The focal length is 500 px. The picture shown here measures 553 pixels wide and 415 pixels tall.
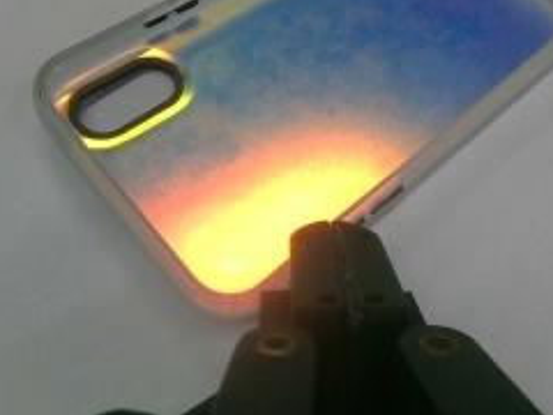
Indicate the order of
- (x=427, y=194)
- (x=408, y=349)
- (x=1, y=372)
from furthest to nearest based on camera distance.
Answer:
1. (x=427, y=194)
2. (x=1, y=372)
3. (x=408, y=349)

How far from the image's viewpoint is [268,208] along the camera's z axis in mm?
109

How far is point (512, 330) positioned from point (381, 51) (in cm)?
8.2

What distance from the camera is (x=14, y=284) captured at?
11.0cm

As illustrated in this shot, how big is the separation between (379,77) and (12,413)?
120mm

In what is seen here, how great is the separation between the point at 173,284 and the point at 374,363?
0.052m

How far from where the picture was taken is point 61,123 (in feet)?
0.398

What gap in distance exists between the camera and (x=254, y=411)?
0.180ft

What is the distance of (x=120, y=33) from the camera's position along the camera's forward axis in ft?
0.445

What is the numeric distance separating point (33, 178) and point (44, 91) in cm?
2.2

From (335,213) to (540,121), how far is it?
73 mm

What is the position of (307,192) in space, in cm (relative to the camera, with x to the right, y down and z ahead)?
(0.7, -0.3, 11.2)

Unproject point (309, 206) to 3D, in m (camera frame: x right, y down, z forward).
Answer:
(0.007, 0.000, 0.110)

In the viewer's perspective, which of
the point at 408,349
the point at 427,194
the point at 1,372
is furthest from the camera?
the point at 427,194

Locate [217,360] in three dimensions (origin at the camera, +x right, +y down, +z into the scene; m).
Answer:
(-0.012, 0.032, 0.103)

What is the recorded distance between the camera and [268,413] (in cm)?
5.4

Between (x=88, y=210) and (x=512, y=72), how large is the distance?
0.121 meters

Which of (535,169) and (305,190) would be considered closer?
(305,190)

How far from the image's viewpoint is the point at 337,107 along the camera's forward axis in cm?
13.4

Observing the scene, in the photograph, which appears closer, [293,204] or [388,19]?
[293,204]

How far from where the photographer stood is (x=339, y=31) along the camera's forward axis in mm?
144

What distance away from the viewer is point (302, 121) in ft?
0.432
